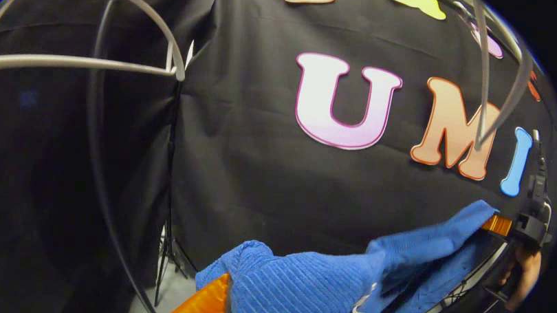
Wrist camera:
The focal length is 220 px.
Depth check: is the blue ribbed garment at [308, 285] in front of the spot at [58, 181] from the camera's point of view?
Yes
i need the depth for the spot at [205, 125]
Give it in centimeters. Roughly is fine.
65
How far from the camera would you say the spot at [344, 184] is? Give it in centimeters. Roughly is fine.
63
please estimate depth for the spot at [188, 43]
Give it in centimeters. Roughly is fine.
55
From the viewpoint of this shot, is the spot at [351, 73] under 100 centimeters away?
Yes
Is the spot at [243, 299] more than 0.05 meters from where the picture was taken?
Yes
